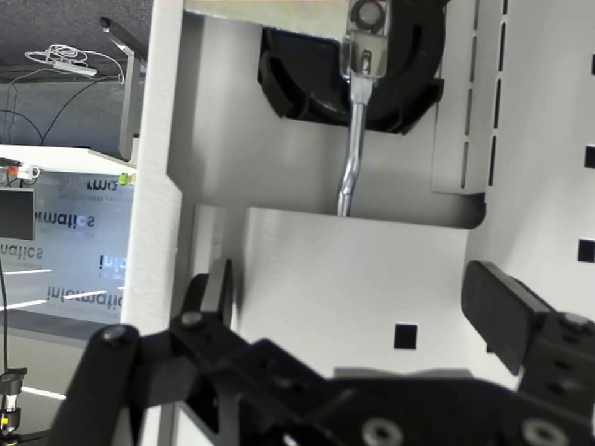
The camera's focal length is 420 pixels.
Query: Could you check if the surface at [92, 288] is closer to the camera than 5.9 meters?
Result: yes
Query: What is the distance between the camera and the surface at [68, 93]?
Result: 3.07 meters
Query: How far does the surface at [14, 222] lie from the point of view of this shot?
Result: 2.70 meters
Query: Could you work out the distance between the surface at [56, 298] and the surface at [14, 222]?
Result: 0.69 meters
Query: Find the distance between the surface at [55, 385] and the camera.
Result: 2.97 meters
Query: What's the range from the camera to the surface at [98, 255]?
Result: 3.03 meters
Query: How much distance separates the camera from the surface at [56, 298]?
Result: 3.06 meters
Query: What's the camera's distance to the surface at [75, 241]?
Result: 3.07 meters
